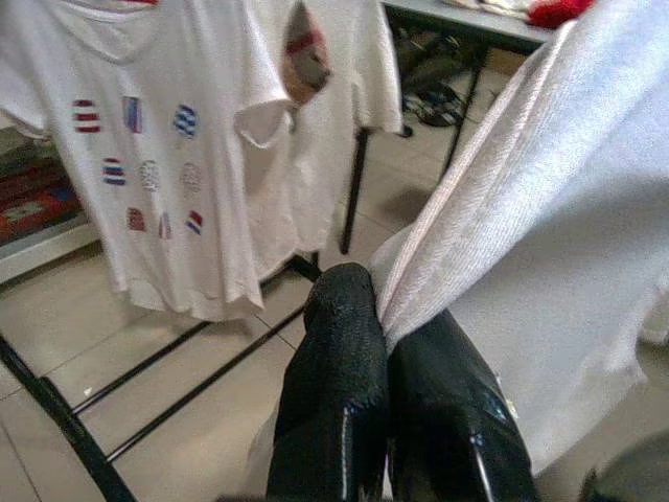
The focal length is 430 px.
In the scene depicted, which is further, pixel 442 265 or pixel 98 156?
pixel 98 156

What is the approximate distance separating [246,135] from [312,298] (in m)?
0.575

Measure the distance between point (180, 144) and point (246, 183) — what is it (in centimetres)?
12.1

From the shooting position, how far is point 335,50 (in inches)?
27.79

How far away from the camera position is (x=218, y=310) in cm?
83.9

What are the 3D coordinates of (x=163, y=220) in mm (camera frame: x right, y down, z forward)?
(-292, -50, 703)

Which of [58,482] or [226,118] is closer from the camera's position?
[226,118]

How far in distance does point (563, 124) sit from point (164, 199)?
2.276 feet

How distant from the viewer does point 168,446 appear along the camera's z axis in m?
0.829

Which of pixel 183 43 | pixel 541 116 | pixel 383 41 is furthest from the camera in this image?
pixel 383 41

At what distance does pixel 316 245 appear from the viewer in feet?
3.195

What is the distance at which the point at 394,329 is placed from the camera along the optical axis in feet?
0.225

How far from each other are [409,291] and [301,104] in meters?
0.648

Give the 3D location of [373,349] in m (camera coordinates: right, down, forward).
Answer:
(0.005, 0.015, 0.063)

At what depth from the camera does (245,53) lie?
0.533 metres

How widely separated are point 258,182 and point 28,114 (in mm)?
328

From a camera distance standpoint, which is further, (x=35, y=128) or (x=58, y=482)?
(x=58, y=482)

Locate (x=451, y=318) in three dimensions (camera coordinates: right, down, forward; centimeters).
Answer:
(1.8, 1.1, 6.8)

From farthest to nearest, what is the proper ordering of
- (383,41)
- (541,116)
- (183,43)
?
(383,41), (183,43), (541,116)

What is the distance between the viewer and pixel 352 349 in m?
0.063

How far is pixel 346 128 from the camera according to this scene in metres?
0.798

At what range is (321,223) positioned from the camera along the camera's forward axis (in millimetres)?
941

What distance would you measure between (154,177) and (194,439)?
52.1 cm
